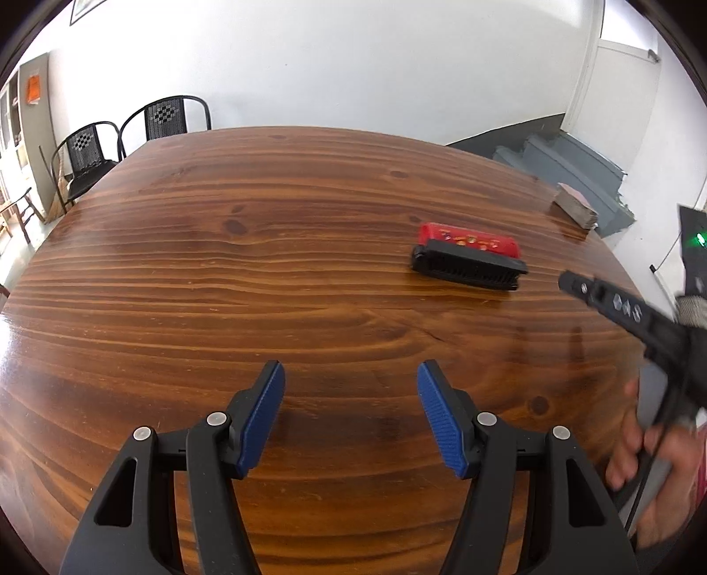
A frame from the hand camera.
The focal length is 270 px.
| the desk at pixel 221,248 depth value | 201 mm |
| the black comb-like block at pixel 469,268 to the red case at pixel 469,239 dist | 26 mm |
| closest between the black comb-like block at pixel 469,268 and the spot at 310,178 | The black comb-like block at pixel 469,268 |
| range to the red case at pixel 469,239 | 204 mm |
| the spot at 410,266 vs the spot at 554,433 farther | The spot at 410,266 |
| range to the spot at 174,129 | 1142 mm |
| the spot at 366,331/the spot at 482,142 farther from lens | The spot at 482,142 |
